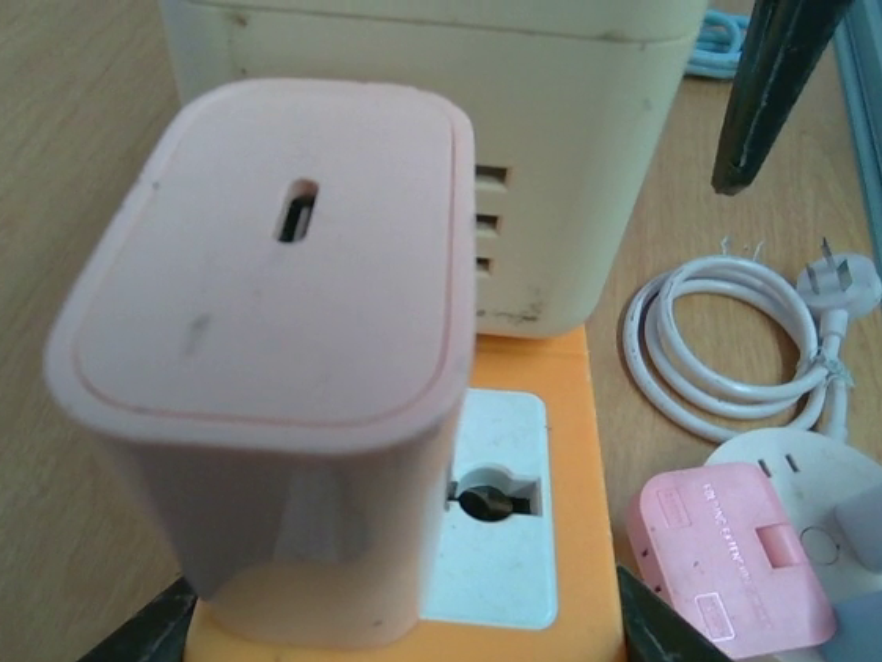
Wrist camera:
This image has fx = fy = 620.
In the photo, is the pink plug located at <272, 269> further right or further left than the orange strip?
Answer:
Left
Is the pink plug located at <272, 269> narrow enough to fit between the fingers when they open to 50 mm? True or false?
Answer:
True
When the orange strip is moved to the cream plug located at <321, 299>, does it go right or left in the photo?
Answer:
Left
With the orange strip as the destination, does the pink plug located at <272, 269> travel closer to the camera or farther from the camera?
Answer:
Farther
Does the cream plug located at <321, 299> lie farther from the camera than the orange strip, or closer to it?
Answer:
Closer
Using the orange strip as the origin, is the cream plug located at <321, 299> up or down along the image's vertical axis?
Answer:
Up
